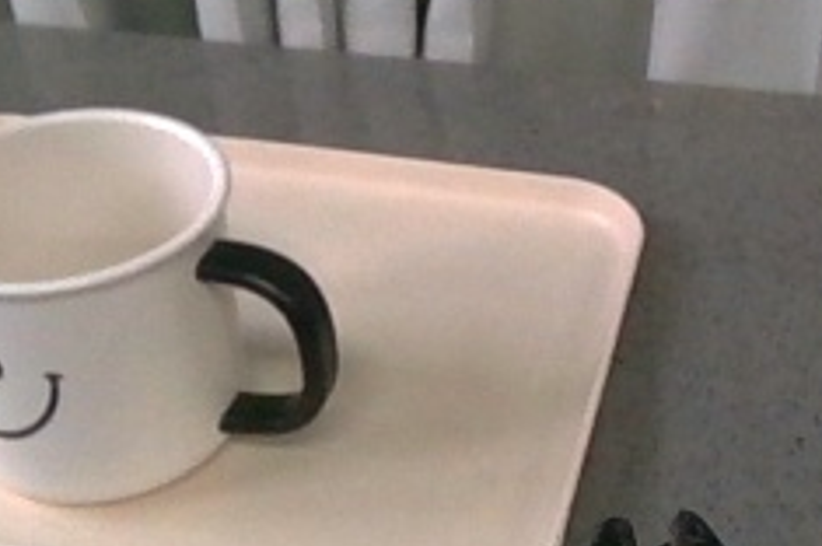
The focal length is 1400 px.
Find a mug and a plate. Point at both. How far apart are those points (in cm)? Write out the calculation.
Mug: at (61, 243), depth ≈ 42.5 cm
Plate: at (411, 516), depth ≈ 40.8 cm
Gap across the image ≈ 13.5 cm
Depth gap = 42.5 − 40.8 = 1.7 cm
Straight-line distance = √(gap across the image² + depth gap²) = √(13.5² + 1.7²) = 13.6 cm
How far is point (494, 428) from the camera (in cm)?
44.1
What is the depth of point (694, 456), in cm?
43.1
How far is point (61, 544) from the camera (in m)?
0.398
